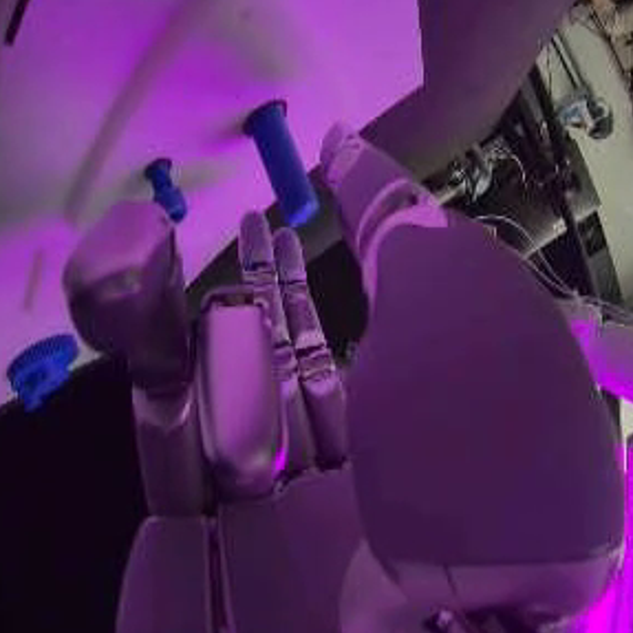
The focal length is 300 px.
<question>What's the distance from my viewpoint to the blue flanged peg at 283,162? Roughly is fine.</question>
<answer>~5 in</answer>
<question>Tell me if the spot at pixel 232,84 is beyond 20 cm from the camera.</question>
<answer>nope</answer>
